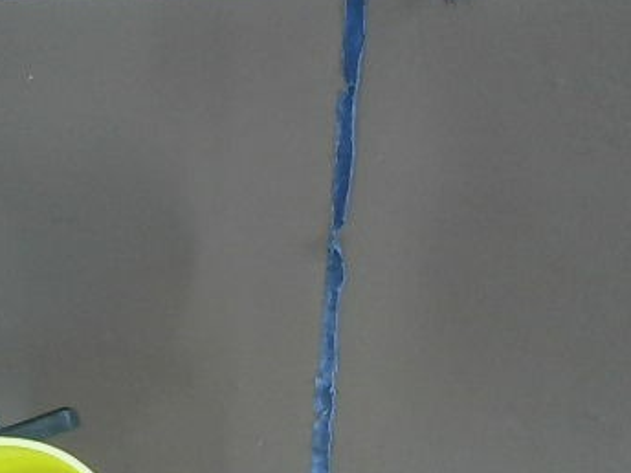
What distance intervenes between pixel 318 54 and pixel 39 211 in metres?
0.16

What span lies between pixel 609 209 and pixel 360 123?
0.10 m

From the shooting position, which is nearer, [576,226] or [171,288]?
[576,226]

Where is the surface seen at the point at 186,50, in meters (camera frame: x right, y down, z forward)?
(-0.058, -0.083, 0.376)

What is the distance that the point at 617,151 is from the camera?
316mm

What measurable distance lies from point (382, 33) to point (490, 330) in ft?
0.41

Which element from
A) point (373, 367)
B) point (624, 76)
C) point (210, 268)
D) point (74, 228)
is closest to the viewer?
point (624, 76)

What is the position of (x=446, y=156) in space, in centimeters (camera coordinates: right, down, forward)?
(5.1, -3.1, 33.8)

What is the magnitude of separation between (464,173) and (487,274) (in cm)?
4.0

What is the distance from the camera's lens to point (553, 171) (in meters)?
0.32

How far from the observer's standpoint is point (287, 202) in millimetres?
365

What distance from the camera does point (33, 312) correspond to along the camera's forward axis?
421 mm

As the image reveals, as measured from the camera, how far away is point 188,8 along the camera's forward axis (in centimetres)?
37.4

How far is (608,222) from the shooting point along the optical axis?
0.32 metres

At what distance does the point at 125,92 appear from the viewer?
390 mm

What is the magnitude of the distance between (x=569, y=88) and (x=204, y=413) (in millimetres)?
210

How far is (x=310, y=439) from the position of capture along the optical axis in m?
0.37

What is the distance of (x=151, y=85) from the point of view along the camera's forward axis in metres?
0.38

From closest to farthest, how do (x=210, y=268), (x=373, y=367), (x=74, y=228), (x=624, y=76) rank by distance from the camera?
1. (x=624, y=76)
2. (x=373, y=367)
3. (x=210, y=268)
4. (x=74, y=228)

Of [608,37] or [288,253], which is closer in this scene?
[608,37]

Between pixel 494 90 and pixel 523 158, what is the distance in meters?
0.03

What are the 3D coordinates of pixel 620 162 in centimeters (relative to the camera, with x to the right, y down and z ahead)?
(11.0, -2.7, 31.6)

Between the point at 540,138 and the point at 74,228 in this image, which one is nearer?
the point at 540,138
